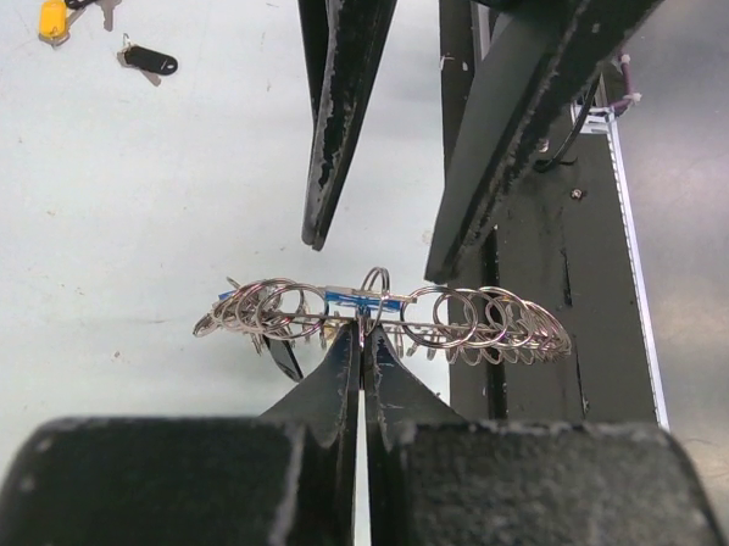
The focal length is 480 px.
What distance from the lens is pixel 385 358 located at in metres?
0.112

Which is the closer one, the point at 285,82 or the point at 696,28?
the point at 285,82

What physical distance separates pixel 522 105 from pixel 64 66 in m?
0.486

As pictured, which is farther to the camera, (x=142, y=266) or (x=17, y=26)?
(x=17, y=26)

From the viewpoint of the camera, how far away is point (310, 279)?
380 millimetres

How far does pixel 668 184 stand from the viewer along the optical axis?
1.439 ft

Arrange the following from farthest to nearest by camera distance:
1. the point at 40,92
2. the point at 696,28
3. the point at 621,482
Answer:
the point at 696,28 → the point at 40,92 → the point at 621,482

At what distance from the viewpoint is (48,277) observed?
364mm

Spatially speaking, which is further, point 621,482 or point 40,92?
point 40,92

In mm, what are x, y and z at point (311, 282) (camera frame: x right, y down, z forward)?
(-42, 7, 379)

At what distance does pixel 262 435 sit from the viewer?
0.034 meters

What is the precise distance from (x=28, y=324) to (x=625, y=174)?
1.694ft

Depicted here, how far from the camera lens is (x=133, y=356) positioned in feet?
1.142

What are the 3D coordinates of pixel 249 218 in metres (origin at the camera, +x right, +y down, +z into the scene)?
(-0.095, -0.045, 0.395)

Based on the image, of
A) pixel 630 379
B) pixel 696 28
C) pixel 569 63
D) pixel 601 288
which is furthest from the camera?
pixel 696 28

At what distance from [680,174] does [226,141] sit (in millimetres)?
421

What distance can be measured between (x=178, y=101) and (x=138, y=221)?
12.2 cm

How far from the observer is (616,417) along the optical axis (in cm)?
35.6

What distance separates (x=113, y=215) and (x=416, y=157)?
0.261m

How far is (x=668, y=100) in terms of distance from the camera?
47.5 centimetres

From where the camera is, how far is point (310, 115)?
1.432ft

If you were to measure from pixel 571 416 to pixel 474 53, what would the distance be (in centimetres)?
37.1

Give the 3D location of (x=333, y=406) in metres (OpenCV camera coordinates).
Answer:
(-0.006, 0.024, 0.085)
